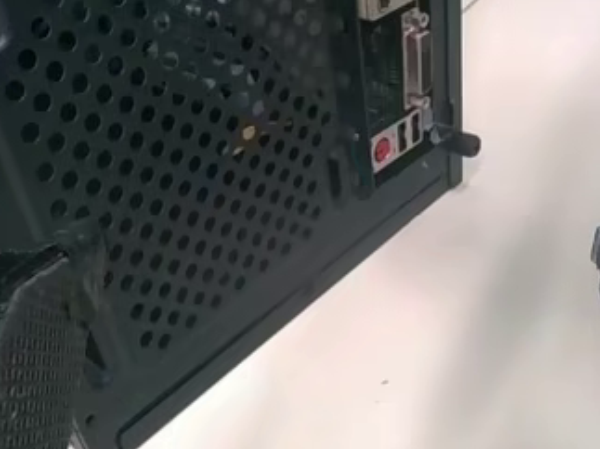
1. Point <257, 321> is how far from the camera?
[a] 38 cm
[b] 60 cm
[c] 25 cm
c
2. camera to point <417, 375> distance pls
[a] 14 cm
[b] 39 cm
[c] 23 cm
c
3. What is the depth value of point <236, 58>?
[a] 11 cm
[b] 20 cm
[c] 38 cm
b
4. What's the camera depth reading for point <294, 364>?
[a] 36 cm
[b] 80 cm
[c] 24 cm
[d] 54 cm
c
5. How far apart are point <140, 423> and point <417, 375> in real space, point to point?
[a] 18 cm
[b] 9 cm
b
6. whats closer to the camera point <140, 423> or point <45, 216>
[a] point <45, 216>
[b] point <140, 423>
a
